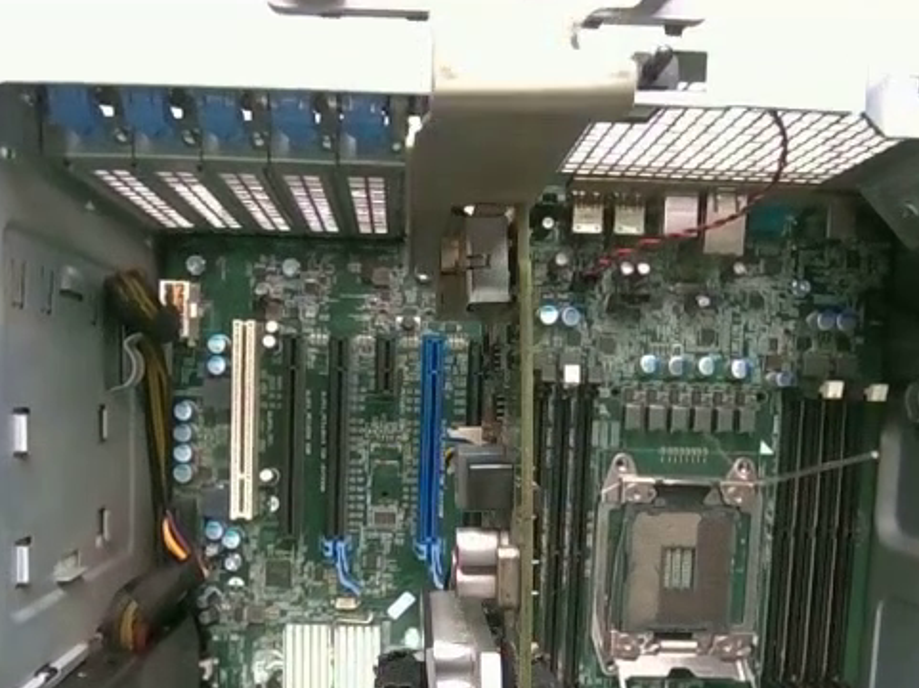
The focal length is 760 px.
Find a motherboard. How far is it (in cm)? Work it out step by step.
Pixel: (707, 369)
Edge pixels: (175, 467), (872, 494)
Size in the image = sqrt((872 - 175)^2 + (494 - 467)^2) = 698 px
Actual size: about 31.6 cm
Distance = focal length * actual size / size in the image = 760 * 31.6 / 698 = 34.4 cm
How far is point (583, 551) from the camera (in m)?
0.342
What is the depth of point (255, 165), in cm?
22.6
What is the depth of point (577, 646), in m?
0.344
